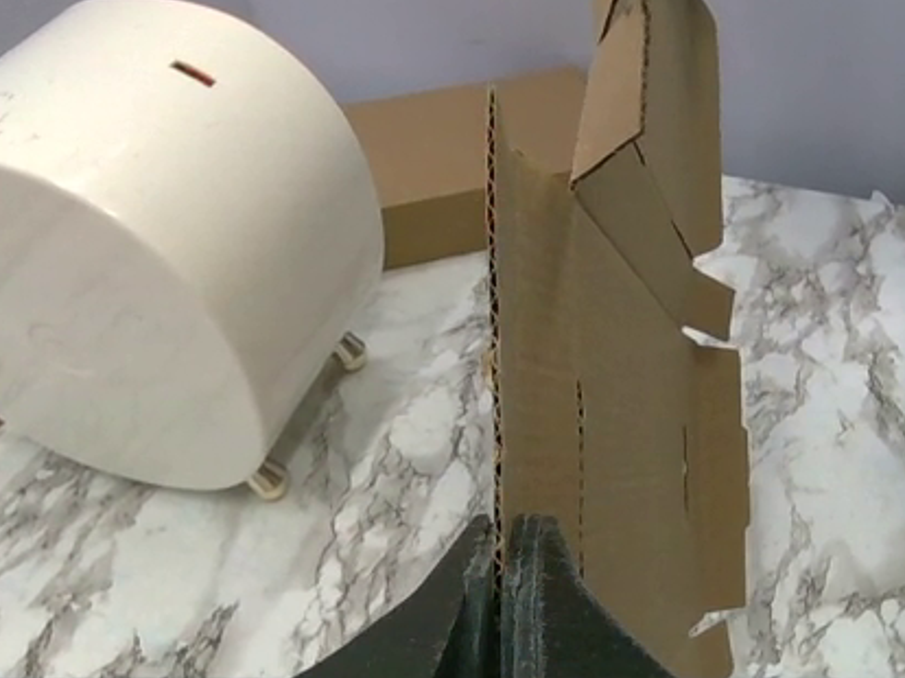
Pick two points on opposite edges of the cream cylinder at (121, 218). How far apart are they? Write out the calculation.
Real size: about 23.5 cm
Edges: (7, 55), (274, 436)
Size in pixels = sqrt((274 - 7)^2 + (436 - 55)^2) = 465 px
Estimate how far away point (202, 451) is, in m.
0.496
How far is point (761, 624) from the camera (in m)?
0.485
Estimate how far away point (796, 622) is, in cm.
48.6
